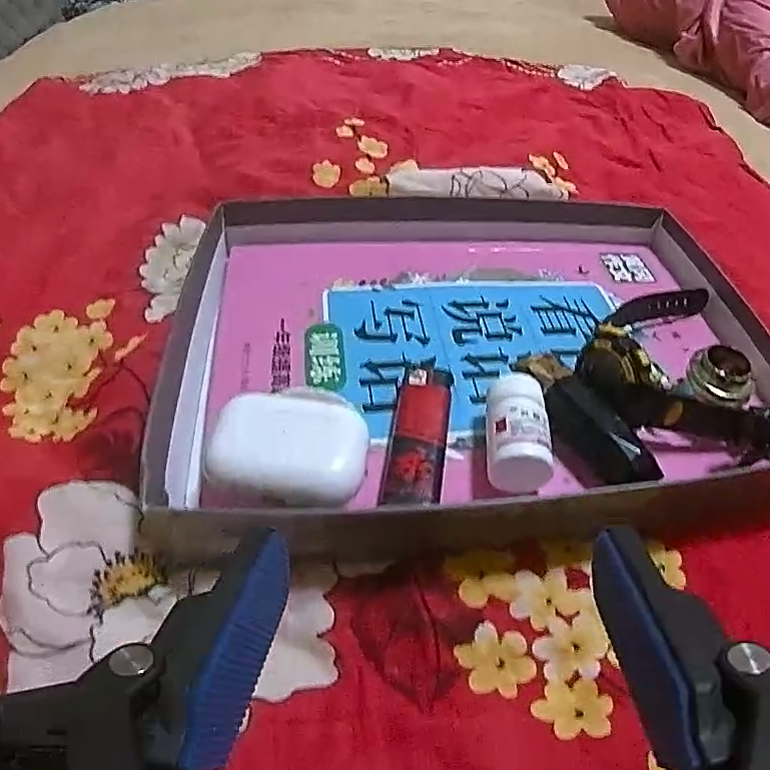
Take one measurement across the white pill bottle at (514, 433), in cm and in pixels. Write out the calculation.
Physical span ≈ 2.6 cm
Opposite edges: (484, 434), (549, 432)
Span in the image = √((549 − 484)² + (434 − 432)²) = 65 px
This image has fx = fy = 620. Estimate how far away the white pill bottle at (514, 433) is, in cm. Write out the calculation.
Depth = focal length × physical span ÷ span in the image = 620 × 2.6 ÷ 65 = 24.8 cm
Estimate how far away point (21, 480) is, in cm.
21.8
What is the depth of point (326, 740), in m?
0.177
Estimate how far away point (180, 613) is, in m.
0.087
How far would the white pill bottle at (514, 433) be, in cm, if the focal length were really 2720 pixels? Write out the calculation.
Depth = focal length × physical span ÷ span in the image = 2720 × 2.6 ÷ 65 = 108.8 cm
